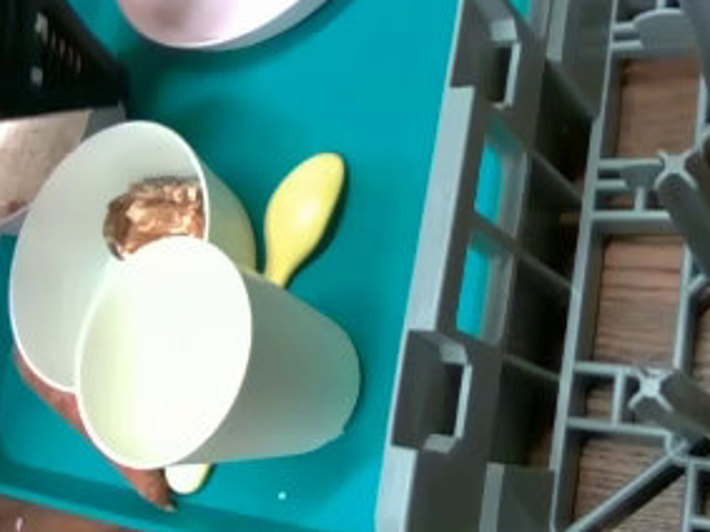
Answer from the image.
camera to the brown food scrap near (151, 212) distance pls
roughly 38.7 centimetres
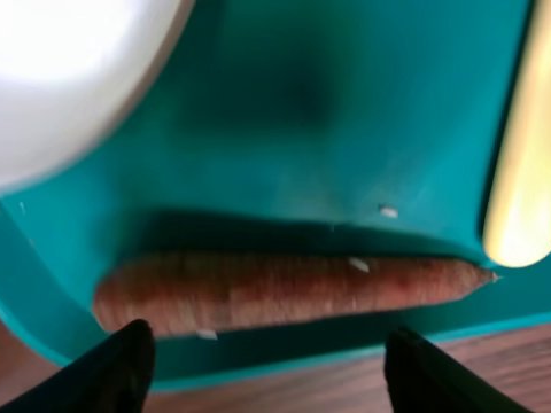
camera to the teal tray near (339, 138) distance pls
roughly 11.0 centimetres
